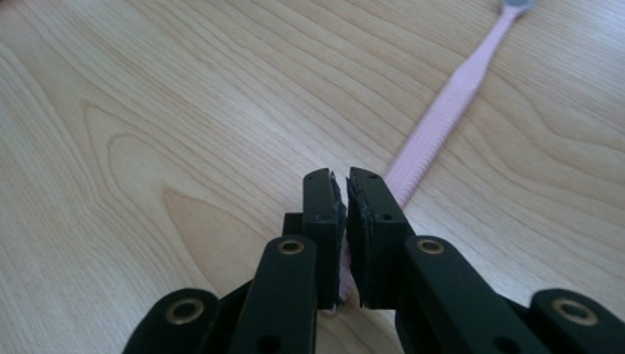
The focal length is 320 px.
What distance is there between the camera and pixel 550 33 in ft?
0.480

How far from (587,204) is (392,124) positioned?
0.075 meters

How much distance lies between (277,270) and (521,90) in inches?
5.22

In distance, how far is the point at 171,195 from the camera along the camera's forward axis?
0.133m

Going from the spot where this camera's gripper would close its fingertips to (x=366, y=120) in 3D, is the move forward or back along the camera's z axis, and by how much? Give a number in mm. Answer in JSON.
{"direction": "forward", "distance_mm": 26}

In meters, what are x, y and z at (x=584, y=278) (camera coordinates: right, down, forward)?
(0.090, 0.033, 0.105)

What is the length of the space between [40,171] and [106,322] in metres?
0.081

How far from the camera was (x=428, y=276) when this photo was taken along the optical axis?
0.060 meters

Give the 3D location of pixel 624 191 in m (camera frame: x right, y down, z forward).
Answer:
(0.112, 0.005, 0.115)

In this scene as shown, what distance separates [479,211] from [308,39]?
11.2 centimetres

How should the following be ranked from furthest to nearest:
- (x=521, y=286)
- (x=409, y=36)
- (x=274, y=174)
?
1. (x=409, y=36)
2. (x=274, y=174)
3. (x=521, y=286)

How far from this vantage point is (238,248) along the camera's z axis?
0.397 feet

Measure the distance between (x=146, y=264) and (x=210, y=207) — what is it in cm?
3.2

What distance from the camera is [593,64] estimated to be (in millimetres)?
137

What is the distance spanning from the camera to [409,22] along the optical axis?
15.8 centimetres

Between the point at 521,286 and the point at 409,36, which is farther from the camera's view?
the point at 409,36

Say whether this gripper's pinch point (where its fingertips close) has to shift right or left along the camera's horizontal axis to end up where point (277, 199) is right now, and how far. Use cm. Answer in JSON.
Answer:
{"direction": "left", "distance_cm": 2.2}

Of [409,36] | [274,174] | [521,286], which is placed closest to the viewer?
[521,286]

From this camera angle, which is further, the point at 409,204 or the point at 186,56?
the point at 186,56

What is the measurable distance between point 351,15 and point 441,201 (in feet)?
0.349

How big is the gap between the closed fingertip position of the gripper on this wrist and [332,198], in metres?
0.028

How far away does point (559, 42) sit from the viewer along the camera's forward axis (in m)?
0.144

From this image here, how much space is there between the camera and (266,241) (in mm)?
121

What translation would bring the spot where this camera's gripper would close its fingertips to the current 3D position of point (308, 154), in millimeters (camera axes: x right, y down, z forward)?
(-10, -16, 22)

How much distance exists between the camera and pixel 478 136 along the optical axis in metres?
0.129

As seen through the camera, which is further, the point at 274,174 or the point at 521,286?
the point at 274,174

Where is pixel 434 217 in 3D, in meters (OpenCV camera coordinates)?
(0.045, 0.015, 0.118)
